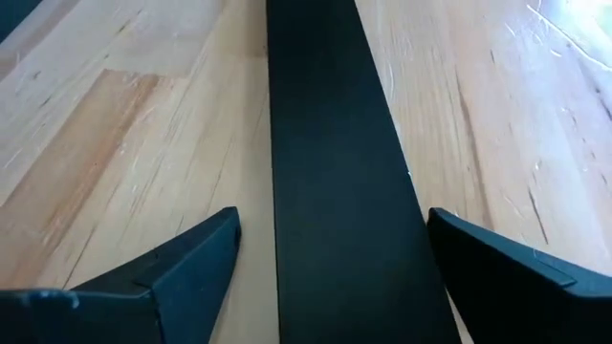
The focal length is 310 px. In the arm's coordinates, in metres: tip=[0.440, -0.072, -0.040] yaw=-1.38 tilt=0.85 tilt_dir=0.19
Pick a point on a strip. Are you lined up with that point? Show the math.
Strip: pixel (334, 172)
Where the gripper would land, going straight down: (337, 224)
Error right in the image ≈ -0.001 m
Error up in the image ≈ 0.015 m
Image right, in the arm's axes = (cos(yaw), sin(yaw)) = (cos(-1.38), sin(-1.38)) = (0.190, -0.982)
Image up, in the arm's axes = (-sin(yaw), cos(yaw)) = (0.982, 0.190)
Move = error right × image right + error up × image up = -0.001 × (0.190, -0.982) + 0.015 × (0.982, 0.190) = (0.015, 0.004) m
Goal = tip + move = (0.440, -0.072) + (0.015, 0.004) = (0.455, -0.068) m
Distance to move = √(0.015² + 0.004²) = 0.016 m
Lined up (within 0.02 m)? 0.016 < 0.02, so yes
